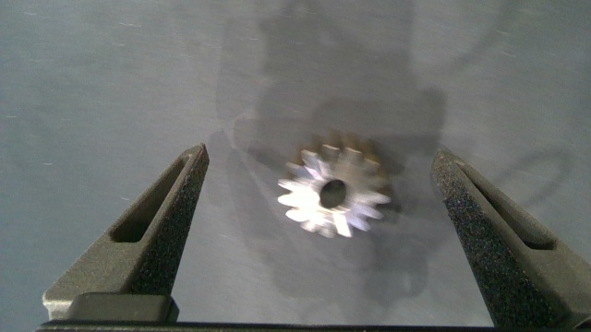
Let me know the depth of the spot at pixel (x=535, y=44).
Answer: 12.0 cm
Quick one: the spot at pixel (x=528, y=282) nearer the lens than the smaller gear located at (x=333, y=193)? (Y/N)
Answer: Y
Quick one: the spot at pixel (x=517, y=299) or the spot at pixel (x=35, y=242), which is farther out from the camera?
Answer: the spot at pixel (x=35, y=242)
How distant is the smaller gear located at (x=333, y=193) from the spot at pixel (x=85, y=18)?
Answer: 13.3 cm
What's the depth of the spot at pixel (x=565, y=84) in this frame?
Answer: 12.4 cm
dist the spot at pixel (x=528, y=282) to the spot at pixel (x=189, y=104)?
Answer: 14.0 cm
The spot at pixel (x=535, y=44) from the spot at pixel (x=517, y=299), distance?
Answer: 10.3 cm
